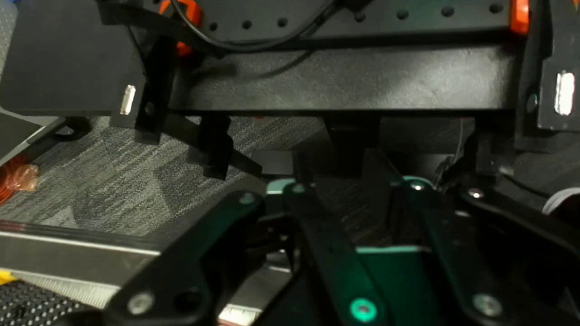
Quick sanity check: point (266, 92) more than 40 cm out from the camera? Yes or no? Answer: no
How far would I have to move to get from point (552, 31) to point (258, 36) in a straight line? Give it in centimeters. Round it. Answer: 18 cm
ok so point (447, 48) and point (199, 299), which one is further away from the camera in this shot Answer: point (447, 48)
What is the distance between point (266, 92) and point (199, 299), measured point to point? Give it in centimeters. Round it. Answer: 19 cm
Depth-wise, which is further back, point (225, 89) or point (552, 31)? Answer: point (225, 89)
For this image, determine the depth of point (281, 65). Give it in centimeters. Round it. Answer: 25 cm
